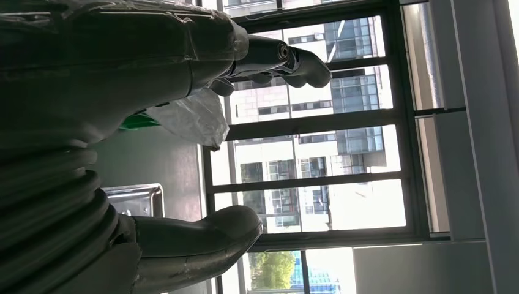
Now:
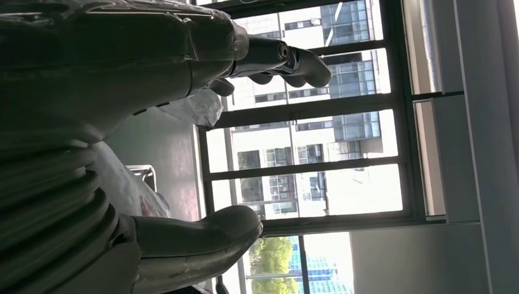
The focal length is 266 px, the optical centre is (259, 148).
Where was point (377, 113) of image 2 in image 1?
[380, 127]
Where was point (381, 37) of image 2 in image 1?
[383, 53]
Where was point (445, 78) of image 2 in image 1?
[447, 92]
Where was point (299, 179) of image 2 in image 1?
[302, 192]
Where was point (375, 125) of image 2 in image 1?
[378, 139]
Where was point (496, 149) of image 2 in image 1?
[500, 166]
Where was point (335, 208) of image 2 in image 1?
[337, 221]
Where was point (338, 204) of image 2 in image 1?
[341, 217]
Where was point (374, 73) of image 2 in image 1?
[377, 87]
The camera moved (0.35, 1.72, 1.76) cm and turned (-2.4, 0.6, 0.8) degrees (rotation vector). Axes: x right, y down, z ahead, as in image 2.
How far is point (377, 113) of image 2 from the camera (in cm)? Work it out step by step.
Match in image 1: (380, 127)
Lens distortion: small
Corrected for the turn = (380, 127) rotated by (2.4, -0.6, -0.8) degrees = (377, 114)
Parallax in y = 114 - 113 = 1 px, too small to triangulate
Depth ≈ 296.6 cm
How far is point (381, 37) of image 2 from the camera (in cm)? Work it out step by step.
Match in image 1: (383, 53)
Lens distortion: small
Corrected for the turn = (383, 53) rotated by (2.4, -0.6, -0.8) degrees = (380, 39)
Parallax in y = 39 - 37 = 2 px, too small to triangulate
Depth ≈ 297.8 cm
